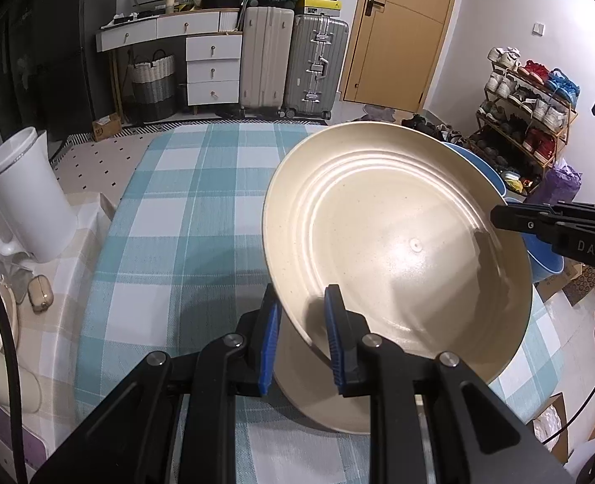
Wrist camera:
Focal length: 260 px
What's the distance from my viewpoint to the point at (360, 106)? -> 248 centimeters.
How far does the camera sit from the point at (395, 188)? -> 19 centimeters.
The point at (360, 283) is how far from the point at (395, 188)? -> 9 centimeters.
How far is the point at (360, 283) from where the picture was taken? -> 16 centimeters.
